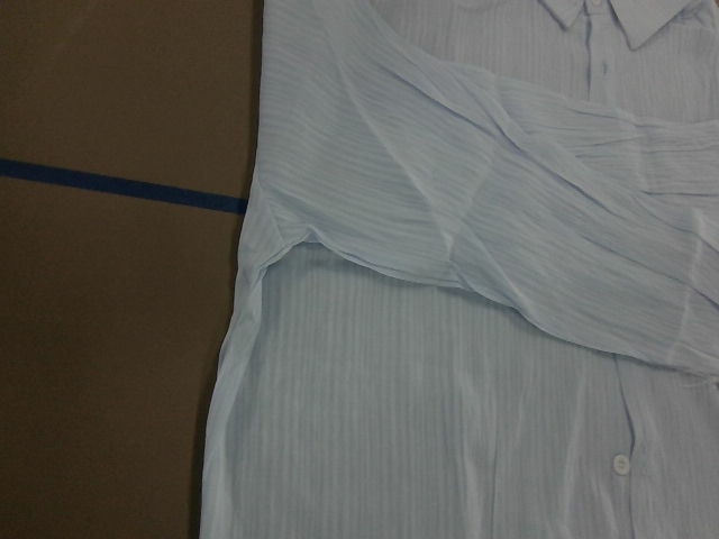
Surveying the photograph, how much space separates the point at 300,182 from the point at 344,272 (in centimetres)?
6.1

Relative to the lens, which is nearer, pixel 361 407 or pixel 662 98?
pixel 361 407

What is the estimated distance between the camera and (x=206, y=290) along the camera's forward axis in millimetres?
290

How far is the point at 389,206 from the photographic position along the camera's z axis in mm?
330

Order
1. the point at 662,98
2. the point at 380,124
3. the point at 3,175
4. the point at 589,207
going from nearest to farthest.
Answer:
the point at 3,175 → the point at 380,124 → the point at 589,207 → the point at 662,98

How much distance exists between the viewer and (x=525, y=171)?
0.364 m

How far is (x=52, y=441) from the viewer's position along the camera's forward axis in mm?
253

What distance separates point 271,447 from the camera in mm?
279

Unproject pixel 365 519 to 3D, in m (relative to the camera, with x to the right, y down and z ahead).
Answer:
(0.003, 0.134, 0.283)

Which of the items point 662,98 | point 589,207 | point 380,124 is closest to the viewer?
point 380,124

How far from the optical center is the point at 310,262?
0.310 metres

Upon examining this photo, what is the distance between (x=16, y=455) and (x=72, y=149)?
0.161 meters

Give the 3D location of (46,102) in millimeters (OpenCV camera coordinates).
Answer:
(-175, -95, 291)

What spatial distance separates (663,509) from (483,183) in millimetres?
239

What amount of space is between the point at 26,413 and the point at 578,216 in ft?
1.156

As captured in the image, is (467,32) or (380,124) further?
(467,32)

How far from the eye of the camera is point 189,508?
26.2 centimetres

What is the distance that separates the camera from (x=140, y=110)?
304 mm

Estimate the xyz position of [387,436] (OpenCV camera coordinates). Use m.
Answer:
(0.015, 0.093, 0.297)

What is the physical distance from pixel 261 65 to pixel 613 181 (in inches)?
10.35

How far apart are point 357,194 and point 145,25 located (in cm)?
16.5

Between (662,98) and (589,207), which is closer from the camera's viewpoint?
(589,207)

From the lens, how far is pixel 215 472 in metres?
0.261
